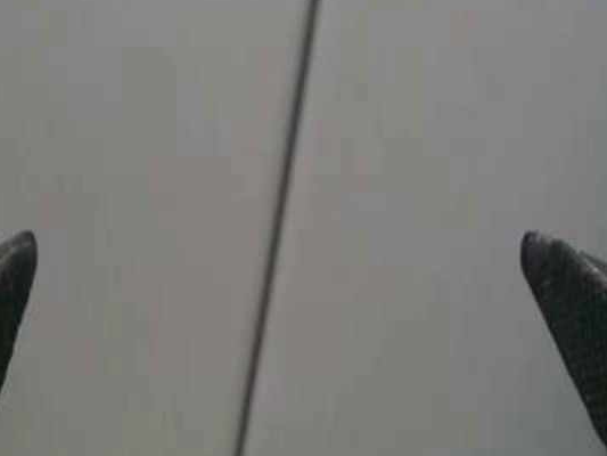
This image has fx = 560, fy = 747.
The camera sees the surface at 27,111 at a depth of 19.9 in.
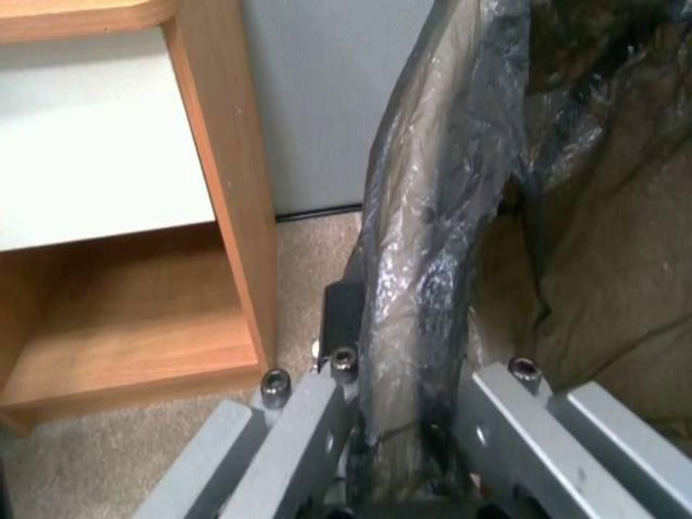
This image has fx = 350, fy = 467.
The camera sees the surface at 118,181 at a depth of 11.4 in.
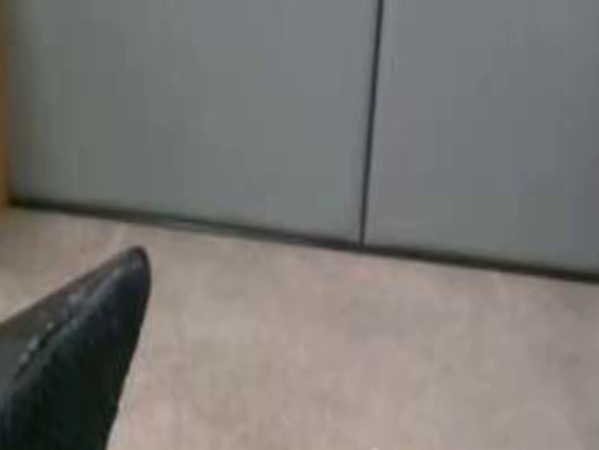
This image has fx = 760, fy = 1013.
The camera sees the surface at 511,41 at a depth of 46.7 in.
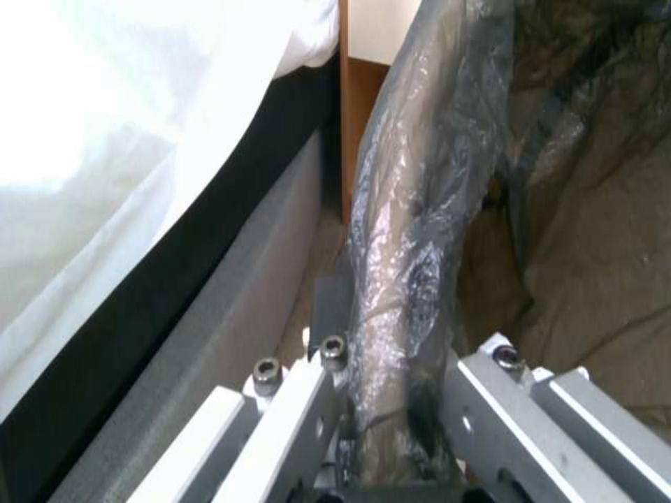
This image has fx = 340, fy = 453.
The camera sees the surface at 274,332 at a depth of 22.0 in.
